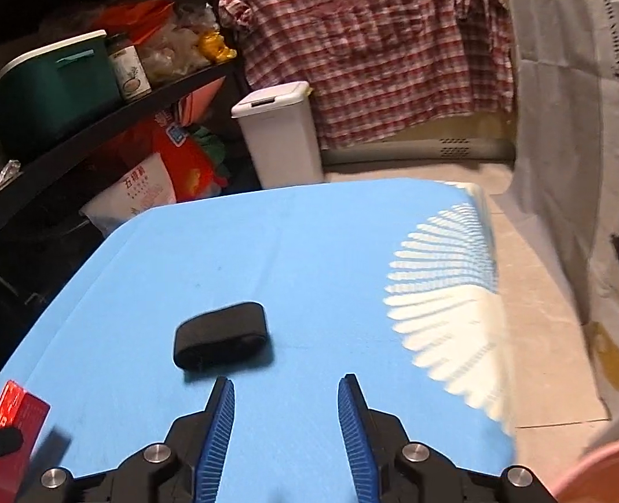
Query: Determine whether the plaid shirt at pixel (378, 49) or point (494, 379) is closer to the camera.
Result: point (494, 379)
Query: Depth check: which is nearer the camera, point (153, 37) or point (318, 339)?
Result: point (318, 339)
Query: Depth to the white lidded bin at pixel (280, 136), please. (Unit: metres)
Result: approx. 0.921 meters
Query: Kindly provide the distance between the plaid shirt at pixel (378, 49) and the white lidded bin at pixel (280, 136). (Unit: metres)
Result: approx. 0.402 meters
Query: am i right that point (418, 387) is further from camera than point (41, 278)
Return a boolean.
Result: false
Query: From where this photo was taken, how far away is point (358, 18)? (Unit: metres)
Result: approx. 0.864 meters
